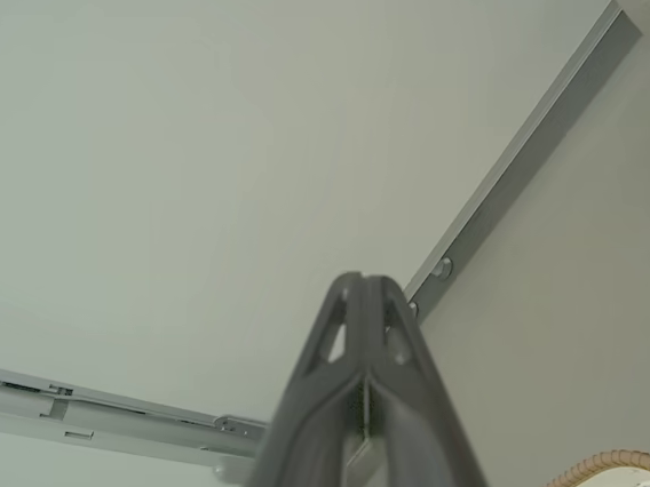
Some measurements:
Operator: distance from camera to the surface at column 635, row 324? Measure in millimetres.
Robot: 573 mm.
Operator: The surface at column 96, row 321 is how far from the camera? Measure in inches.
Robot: 32.7 in.
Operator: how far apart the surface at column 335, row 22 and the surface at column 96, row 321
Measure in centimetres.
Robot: 53.9 cm.
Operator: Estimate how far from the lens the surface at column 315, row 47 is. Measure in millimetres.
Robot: 646 mm.
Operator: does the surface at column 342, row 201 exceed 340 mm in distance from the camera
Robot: Yes.
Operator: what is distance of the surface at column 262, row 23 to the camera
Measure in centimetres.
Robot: 62.4 cm.
